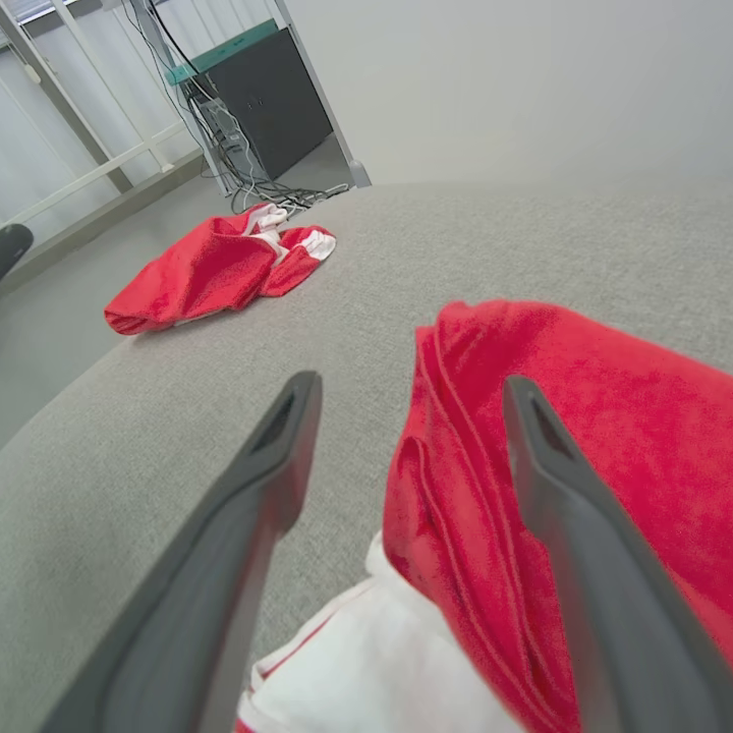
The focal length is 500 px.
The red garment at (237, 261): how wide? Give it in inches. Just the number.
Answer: 3
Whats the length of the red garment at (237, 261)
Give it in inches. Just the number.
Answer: 7
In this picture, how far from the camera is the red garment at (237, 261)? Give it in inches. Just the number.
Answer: 15
